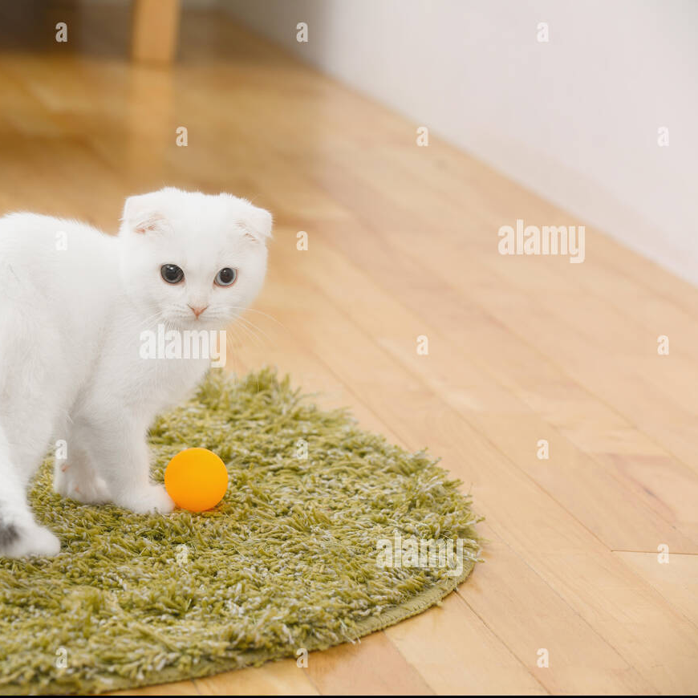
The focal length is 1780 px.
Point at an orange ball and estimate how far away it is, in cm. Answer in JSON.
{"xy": [196, 479], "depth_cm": 110.8}
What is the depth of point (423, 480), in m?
1.169
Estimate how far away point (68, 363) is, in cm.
104.6
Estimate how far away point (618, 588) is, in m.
1.090
